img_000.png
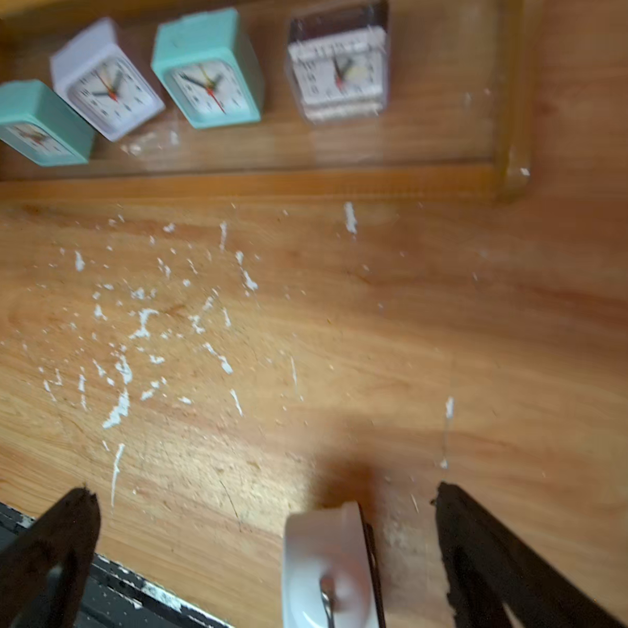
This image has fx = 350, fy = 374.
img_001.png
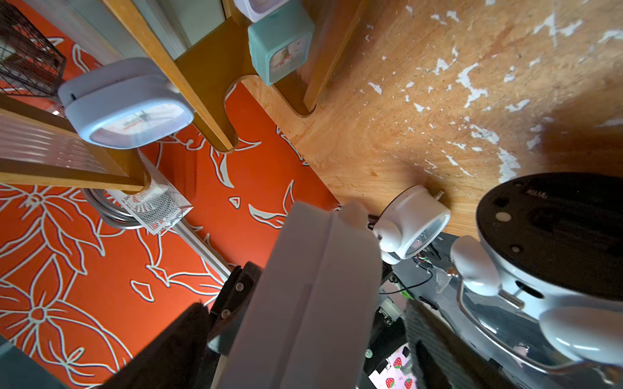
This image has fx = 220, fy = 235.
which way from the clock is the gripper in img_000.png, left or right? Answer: right
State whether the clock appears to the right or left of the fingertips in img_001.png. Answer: left
